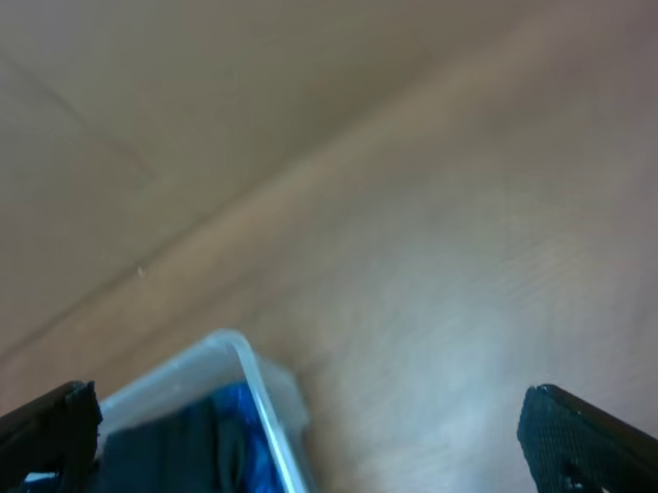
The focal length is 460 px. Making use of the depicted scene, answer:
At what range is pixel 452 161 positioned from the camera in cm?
54.4

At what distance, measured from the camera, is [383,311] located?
513 mm

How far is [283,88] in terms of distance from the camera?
53.7 cm

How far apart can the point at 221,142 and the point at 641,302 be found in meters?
0.475

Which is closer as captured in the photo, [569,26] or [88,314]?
[569,26]

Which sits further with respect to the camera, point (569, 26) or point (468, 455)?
point (569, 26)

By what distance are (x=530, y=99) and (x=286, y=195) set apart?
31.7 centimetres

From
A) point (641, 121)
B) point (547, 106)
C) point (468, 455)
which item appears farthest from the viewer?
point (547, 106)

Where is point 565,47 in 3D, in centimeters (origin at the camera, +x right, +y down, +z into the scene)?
(27.7, -23.4, 54.2)

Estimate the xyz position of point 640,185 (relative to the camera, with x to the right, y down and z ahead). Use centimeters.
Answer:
(30.9, -6.1, 46.4)

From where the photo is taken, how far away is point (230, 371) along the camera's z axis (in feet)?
1.486

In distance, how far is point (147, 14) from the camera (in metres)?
0.411

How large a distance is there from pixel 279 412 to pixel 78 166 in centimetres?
34.8

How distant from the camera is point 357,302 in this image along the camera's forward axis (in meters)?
0.528

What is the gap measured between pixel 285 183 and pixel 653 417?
18.25 inches

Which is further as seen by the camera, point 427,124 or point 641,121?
point 427,124

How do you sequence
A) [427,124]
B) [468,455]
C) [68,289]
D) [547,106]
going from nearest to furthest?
[468,455]
[547,106]
[427,124]
[68,289]

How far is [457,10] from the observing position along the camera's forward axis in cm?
55.5

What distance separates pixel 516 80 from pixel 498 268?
234 mm

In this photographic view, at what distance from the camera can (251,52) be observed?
486 millimetres

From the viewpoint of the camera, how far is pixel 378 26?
0.526 metres

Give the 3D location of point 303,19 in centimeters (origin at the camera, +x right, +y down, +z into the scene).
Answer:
(-2.7, -24.2, 48.1)

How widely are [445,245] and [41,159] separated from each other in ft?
1.473
